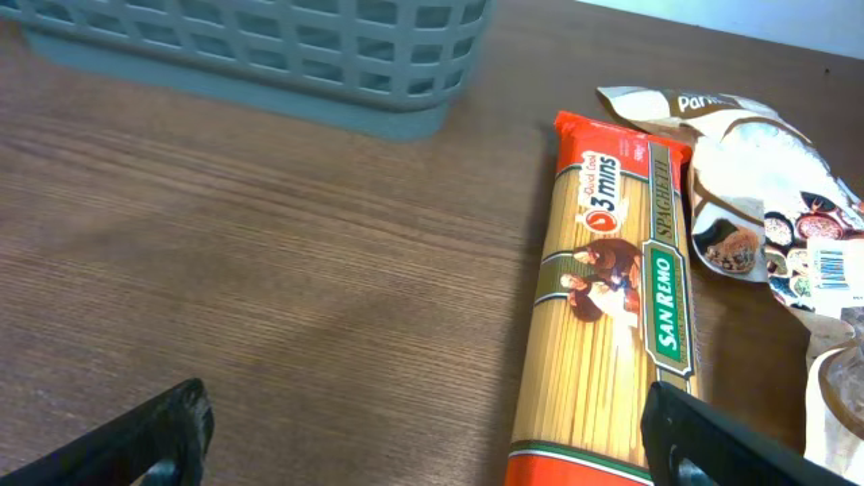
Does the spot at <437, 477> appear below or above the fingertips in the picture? below
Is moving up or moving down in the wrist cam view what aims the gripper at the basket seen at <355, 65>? up
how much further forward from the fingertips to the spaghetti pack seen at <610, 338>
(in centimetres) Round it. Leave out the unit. 10
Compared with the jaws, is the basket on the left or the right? left
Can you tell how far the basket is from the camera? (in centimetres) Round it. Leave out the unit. 27
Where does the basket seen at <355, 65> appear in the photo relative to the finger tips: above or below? above
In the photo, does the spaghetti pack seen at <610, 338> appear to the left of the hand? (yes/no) no
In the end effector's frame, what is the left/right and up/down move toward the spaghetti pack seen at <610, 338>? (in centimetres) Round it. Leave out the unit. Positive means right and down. (9, 5)
